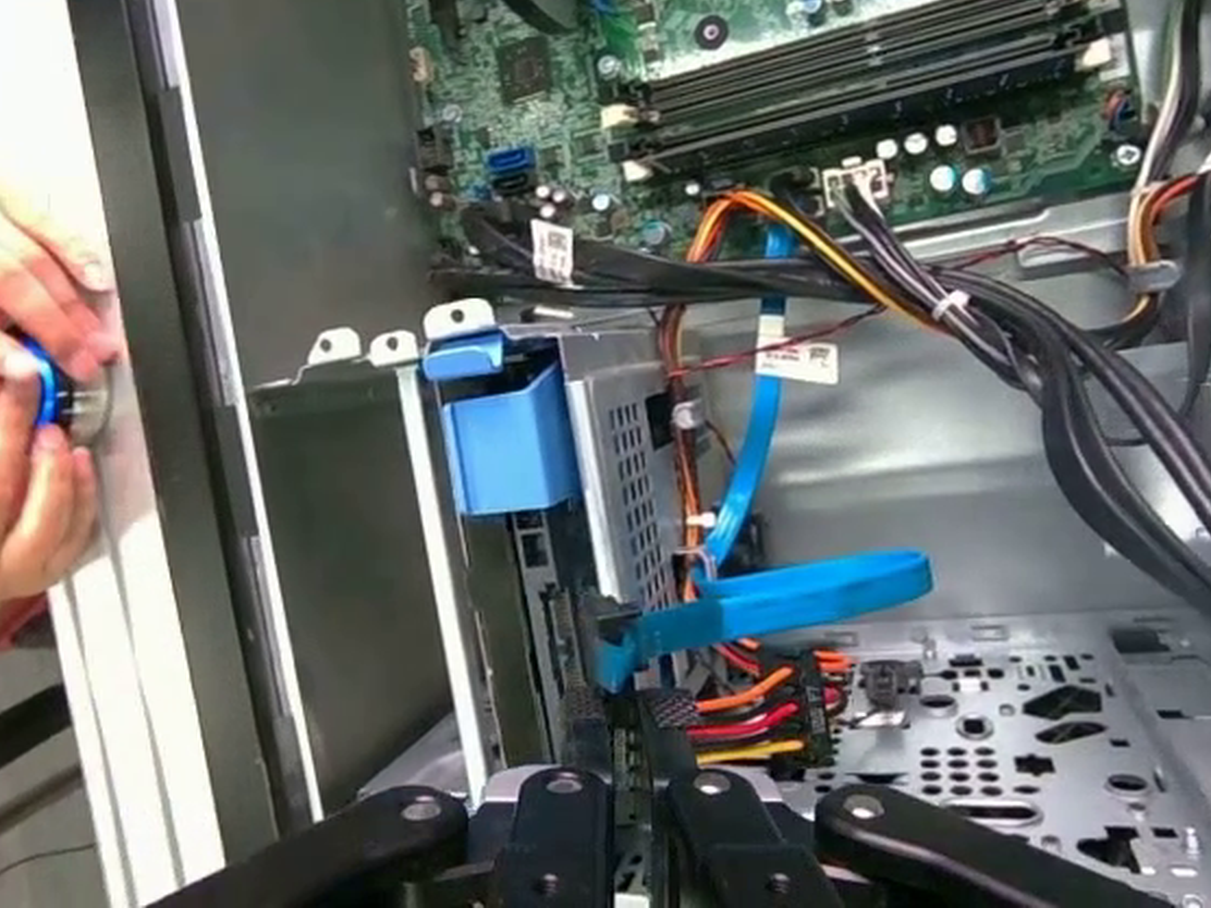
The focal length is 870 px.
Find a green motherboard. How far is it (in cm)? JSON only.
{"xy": [787, 20], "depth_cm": 29.4}
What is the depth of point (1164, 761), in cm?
20.9
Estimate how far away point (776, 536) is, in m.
0.328
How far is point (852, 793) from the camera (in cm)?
11.0
